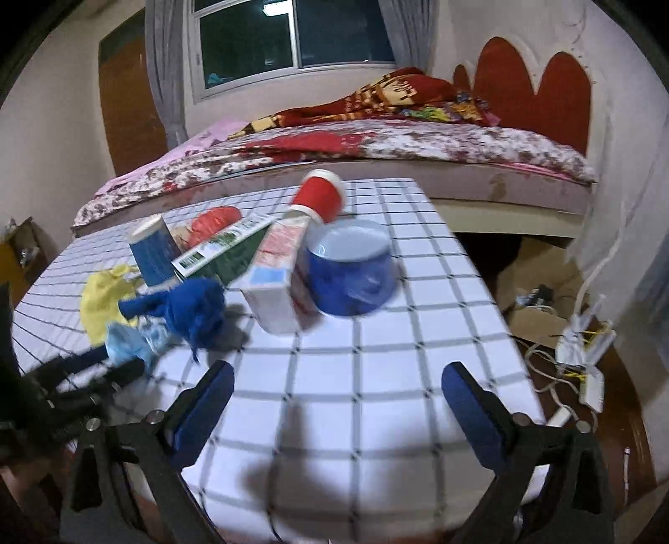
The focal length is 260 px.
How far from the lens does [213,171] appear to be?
54.0 cm

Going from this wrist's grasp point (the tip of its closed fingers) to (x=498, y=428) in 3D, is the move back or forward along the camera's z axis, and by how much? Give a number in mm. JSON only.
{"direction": "back", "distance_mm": 70}

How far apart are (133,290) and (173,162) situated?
1.650 feet

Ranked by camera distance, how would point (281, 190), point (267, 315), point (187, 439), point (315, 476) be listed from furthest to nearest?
point (281, 190)
point (267, 315)
point (315, 476)
point (187, 439)

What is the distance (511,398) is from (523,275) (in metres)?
0.85

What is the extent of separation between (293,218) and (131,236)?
192 mm

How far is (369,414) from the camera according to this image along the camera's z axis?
5.59 inches

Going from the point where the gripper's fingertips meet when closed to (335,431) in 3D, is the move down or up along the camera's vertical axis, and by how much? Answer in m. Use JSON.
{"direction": "down", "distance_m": 0.048}

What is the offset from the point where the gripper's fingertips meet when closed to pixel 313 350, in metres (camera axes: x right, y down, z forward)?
(-0.018, 0.009, 0.056)

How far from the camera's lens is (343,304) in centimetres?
20.0

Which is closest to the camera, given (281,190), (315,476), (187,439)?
(187,439)

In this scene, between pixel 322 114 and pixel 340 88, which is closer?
pixel 322 114

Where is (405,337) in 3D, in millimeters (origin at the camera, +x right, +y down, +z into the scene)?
(51, 36, 184)

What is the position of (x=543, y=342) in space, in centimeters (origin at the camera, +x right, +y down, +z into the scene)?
(63.1, 16.2, 58.6)

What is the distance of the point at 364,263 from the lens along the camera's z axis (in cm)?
18.2

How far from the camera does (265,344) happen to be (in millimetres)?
194

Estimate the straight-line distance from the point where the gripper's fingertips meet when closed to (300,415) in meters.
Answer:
0.05

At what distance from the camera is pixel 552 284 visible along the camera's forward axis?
2.321 ft

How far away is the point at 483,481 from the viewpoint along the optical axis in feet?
0.31

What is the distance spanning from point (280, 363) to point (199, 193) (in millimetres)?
576

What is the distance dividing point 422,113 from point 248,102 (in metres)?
1.32

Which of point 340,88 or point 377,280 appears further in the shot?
point 340,88

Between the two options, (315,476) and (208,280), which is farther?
(208,280)

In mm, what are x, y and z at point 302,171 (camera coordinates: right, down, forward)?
(-77, -262, 531)

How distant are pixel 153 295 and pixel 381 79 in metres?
1.76

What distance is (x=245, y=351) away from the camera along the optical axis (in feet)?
0.62

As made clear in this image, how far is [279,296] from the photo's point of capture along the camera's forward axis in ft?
0.57
